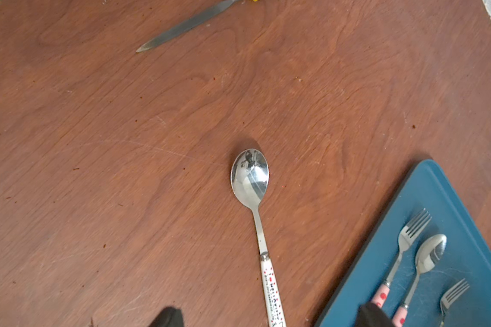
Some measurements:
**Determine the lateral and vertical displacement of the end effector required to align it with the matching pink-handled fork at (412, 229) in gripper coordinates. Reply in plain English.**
To line the gripper up with the matching pink-handled fork at (412, 229) in its own frame, it should move 17.6 cm right and 16.3 cm down.

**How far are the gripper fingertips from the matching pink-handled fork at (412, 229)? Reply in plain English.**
Straight-line range from the fingertips to the matching pink-handled fork at (412, 229): 32.6 cm.

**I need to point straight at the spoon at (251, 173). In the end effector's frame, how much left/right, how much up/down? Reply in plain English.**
The sideways and vertical offset from the gripper's axis to the spoon at (251, 173) is 1.9 cm left and 4.7 cm down.

